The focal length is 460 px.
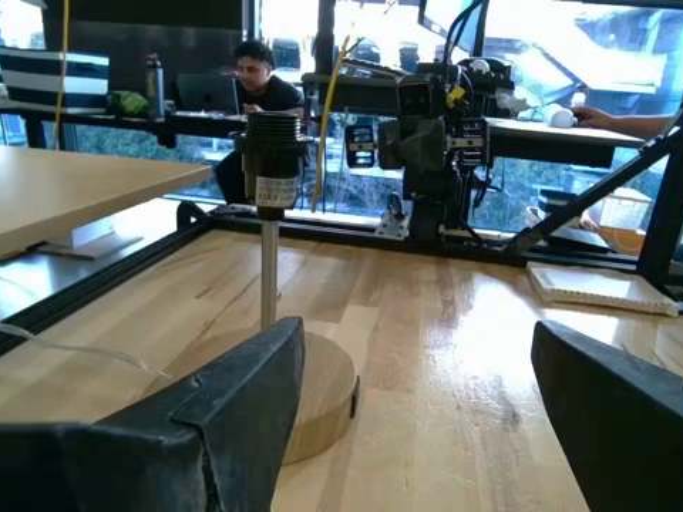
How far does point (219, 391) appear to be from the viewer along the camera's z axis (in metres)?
0.07

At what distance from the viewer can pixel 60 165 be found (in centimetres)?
89.2

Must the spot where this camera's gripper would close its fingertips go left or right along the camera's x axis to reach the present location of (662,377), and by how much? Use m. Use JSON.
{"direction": "right", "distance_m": 0.036}

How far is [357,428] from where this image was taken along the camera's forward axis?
348 mm

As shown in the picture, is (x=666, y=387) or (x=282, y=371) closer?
(x=666, y=387)

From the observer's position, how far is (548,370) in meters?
0.09

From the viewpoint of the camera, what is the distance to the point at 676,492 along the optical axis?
5.9 centimetres

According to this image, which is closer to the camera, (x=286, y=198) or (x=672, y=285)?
(x=286, y=198)

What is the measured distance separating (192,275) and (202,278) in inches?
0.69

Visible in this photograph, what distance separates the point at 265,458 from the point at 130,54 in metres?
3.80

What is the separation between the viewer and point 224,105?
237.2cm

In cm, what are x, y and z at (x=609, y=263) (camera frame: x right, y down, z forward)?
(43.3, 1.3, 71.8)

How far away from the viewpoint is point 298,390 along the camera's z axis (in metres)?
0.10

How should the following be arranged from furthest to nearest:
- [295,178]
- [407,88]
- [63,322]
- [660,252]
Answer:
[660,252], [407,88], [63,322], [295,178]

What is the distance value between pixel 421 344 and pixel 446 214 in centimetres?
32.7

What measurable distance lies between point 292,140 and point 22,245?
1.400 feet

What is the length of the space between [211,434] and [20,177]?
0.89m

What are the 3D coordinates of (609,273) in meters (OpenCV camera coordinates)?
(0.412, 0.027, 0.683)

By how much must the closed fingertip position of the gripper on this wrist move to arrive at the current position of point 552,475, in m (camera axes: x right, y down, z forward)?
(0.132, 0.134, 0.203)

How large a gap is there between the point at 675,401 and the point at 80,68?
2.61m

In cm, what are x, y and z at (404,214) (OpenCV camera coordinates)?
(12.1, -7.9, 87.1)

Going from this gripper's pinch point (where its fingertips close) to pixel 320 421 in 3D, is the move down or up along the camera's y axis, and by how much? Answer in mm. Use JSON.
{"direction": "down", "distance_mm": 94}

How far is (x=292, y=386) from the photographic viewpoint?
0.10m

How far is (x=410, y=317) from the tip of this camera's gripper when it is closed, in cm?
43.0

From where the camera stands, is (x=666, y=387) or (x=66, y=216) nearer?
(x=666, y=387)

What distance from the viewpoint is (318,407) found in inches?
12.71

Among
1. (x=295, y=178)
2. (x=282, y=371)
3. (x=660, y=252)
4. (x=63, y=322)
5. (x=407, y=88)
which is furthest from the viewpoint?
(x=660, y=252)
